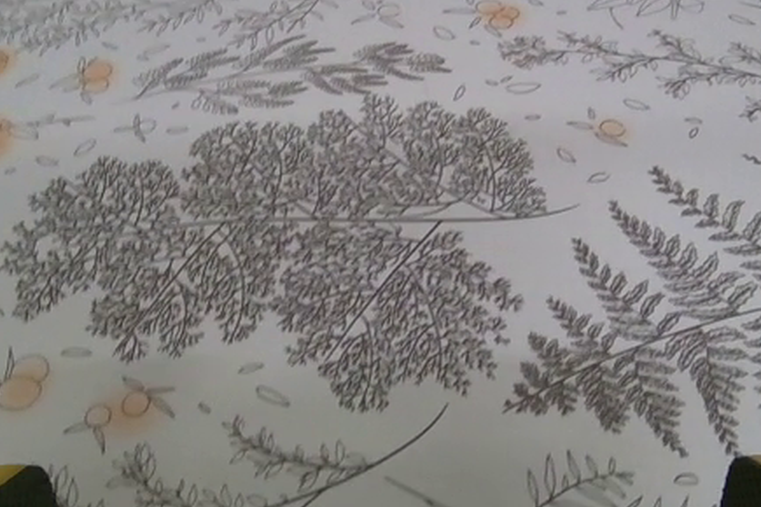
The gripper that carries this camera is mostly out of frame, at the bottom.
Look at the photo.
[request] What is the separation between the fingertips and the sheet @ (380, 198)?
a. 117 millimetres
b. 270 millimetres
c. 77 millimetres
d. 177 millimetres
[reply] a. 117 millimetres
